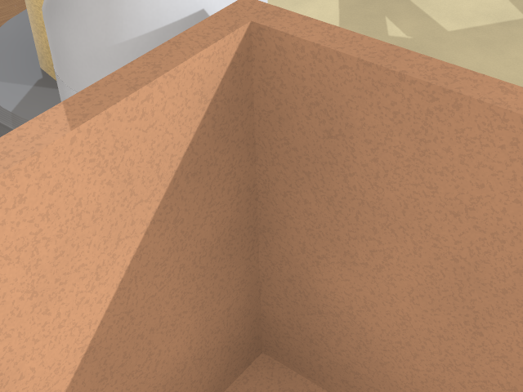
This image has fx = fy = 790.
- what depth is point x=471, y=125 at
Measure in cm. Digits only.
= 15.5
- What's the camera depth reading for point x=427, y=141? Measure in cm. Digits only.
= 16.5
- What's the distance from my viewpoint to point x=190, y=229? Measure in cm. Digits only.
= 19.2
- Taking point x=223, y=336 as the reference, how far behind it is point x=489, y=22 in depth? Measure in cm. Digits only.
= 20.2
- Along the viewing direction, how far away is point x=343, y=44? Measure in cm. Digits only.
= 16.9
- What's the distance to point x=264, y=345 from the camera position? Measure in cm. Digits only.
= 25.0
